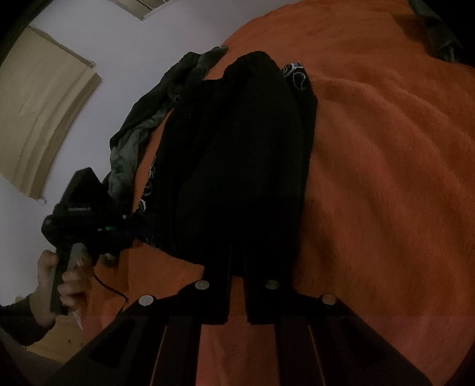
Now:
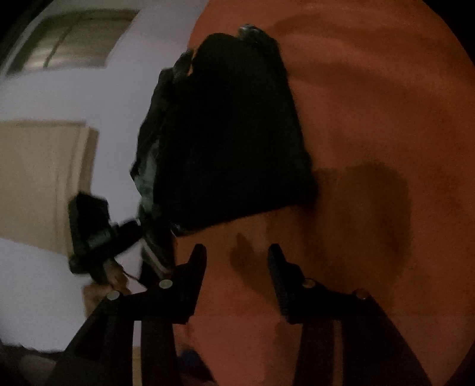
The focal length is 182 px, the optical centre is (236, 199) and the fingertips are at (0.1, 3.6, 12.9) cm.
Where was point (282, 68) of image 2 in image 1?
[311, 131]
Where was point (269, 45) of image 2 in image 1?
[309, 97]
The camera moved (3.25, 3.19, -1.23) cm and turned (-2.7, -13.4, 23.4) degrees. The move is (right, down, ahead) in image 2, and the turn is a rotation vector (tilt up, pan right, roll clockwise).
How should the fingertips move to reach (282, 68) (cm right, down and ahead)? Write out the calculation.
Match in image 1: (311, 131)
Lens distortion: too large to triangulate
Depth ≈ 15.4 cm
Right of the camera ≈ 4.9 cm
Down from the camera ≈ -14.1 cm
Offset = (right, down, depth) - fingertips = (4.9, -14.1, 15.4) - (0.1, 3.6, 12.9) = (4.8, -17.7, 2.5) cm
Is that point where the fingertips would close? no
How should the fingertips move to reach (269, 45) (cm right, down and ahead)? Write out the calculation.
Match in image 1: (309, 97)
Lens distortion: too large to triangulate
Depth ≈ 15.7 cm
Right of the camera ≈ 3.9 cm
Down from the camera ≈ -18.4 cm
Offset = (right, down, depth) - fingertips = (3.9, -18.4, 15.7) - (0.1, 3.6, 12.9) = (3.8, -22.0, 2.8) cm
Is that point where the fingertips would close? no
